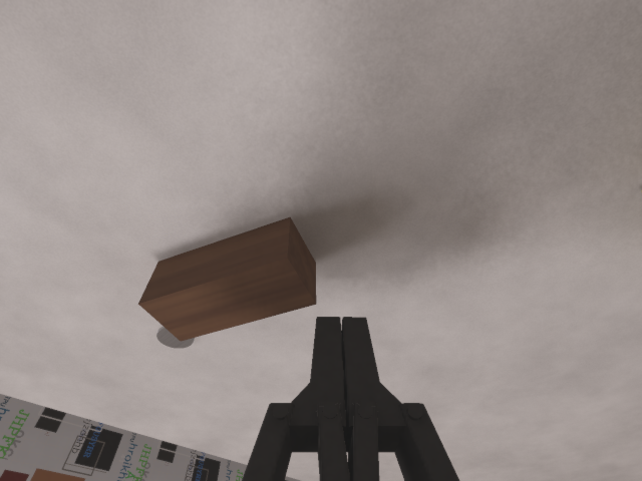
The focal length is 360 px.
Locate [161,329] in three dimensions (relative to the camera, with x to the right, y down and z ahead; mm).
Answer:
(-87, 48, 195)

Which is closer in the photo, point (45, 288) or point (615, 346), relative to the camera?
point (45, 288)

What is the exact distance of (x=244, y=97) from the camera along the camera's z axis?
11.8 cm

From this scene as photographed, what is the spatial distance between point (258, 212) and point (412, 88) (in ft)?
0.246

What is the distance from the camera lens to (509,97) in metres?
0.120

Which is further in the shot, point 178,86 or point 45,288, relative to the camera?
point 45,288

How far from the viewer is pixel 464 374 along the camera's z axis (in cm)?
23.6

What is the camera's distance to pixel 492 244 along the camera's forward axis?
0.163 m

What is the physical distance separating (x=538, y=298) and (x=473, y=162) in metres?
0.097

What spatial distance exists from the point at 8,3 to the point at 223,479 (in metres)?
0.700

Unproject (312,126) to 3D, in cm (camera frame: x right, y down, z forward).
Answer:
(-0.3, -4.0, 12.5)

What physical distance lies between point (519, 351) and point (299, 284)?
0.529 feet

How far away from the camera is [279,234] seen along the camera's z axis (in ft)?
0.471

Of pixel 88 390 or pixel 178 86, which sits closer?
pixel 178 86

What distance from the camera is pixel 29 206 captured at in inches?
5.68

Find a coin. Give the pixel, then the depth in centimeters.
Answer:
[171, 340], 20.1 centimeters

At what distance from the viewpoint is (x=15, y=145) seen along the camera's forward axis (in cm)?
12.8

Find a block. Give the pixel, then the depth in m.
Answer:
(233, 282), 0.139 m

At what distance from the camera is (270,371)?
0.750ft
